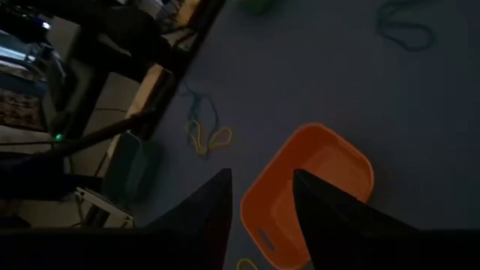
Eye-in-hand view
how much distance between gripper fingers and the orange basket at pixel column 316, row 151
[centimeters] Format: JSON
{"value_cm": 22.6}
